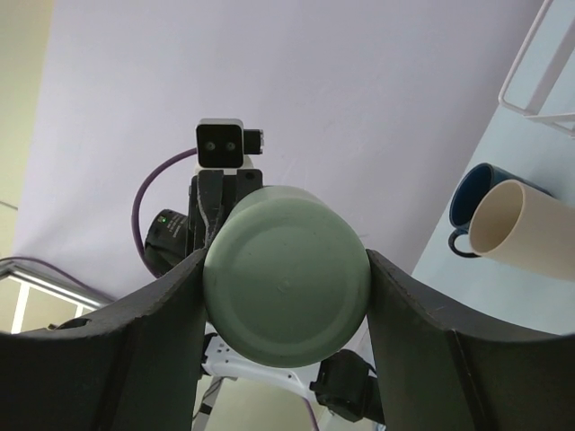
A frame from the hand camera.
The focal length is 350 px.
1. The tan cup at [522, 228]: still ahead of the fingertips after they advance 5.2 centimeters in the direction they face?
Yes.
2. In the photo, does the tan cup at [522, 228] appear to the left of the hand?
No.
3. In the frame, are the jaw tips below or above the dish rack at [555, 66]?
Below.
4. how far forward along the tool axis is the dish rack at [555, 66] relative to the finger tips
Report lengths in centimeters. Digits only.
24.2
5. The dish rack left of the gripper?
No.
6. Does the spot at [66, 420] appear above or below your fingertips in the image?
Below.
